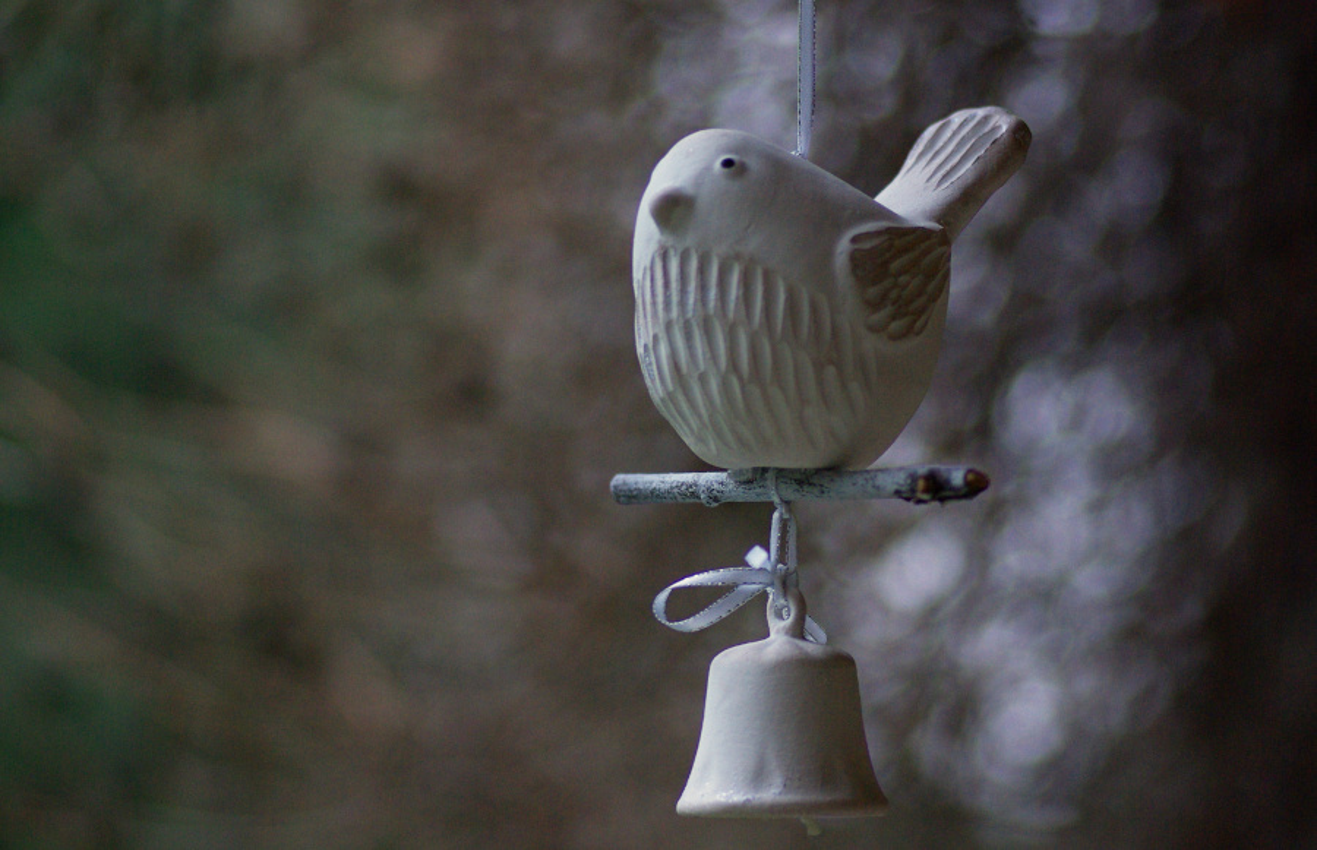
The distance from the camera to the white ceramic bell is 44 cm.
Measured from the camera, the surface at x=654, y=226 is 44 cm away.
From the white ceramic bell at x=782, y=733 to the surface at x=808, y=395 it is 7 cm.
